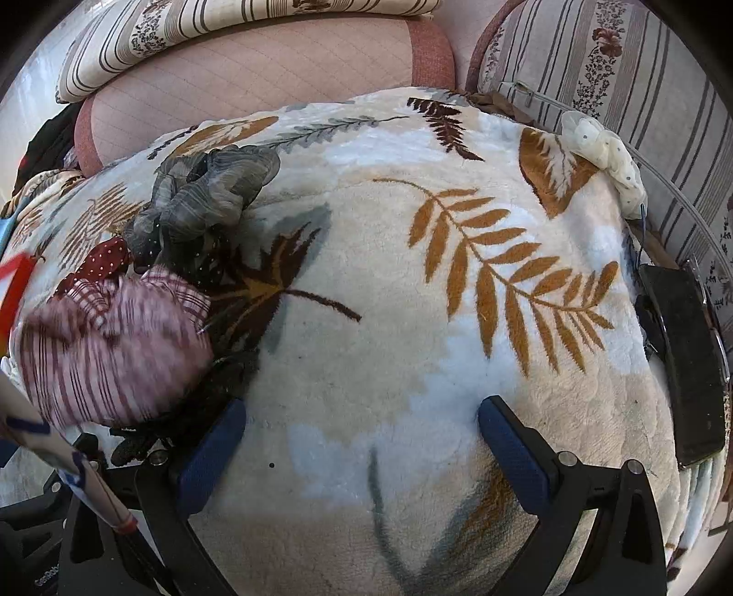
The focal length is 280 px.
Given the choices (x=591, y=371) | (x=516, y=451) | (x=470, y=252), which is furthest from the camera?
(x=470, y=252)

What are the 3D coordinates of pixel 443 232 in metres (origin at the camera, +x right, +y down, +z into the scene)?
(0.049, -0.051, 0.161)

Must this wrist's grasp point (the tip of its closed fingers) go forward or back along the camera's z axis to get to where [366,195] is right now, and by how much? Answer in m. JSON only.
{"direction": "forward", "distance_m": 0.050}

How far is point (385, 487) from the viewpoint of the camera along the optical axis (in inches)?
3.47

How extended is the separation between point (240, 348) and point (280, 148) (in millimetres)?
209

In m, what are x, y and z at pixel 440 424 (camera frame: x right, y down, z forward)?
(0.030, 0.042, 0.101)

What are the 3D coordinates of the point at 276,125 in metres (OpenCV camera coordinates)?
(-0.104, -0.234, 0.275)

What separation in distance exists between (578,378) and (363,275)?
0.125 metres

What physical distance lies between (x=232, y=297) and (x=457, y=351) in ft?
0.384

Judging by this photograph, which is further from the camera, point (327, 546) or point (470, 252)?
point (470, 252)

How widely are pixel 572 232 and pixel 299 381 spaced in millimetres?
227

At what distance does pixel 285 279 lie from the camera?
145 mm

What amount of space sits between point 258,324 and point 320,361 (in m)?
0.038

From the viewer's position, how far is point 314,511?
0.083 meters

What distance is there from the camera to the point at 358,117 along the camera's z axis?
0.913ft

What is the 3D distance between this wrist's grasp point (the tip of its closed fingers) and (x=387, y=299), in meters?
0.047

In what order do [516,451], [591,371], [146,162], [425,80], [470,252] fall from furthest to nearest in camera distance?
[425,80], [146,162], [470,252], [591,371], [516,451]

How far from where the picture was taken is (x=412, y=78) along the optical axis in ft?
1.192

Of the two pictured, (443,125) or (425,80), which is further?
(425,80)

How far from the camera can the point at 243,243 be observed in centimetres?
16.2

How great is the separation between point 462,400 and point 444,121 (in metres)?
0.328

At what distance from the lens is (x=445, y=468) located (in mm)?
91

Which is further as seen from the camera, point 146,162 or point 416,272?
point 146,162

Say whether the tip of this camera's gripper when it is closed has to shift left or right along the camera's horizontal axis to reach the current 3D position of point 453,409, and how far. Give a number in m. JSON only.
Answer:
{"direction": "right", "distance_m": 0.036}

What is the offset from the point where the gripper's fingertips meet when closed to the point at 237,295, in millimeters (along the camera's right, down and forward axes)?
(-68, -48, 12)

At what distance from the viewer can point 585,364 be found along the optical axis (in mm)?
113

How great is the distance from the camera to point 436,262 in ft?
0.486
